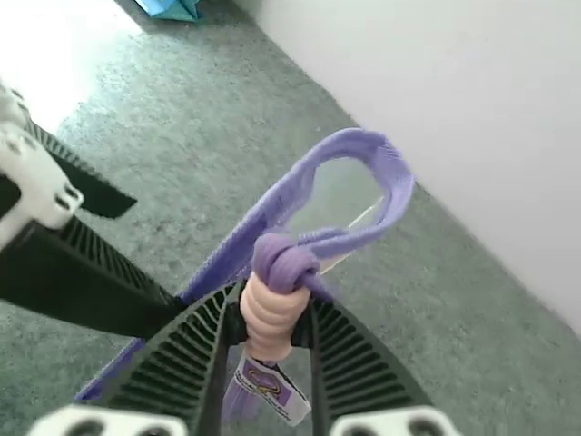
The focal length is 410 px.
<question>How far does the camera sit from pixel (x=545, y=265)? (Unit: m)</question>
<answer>0.478 m.</answer>
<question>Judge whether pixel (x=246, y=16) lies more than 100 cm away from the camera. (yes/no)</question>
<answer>No.</answer>
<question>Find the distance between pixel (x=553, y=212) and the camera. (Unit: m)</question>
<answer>0.449 m.</answer>
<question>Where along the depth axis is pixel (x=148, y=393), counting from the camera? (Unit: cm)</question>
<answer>8.1 cm.</answer>
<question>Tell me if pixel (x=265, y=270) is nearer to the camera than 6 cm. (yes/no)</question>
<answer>No.</answer>
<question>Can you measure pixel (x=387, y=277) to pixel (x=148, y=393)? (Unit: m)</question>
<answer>0.369 m.</answer>
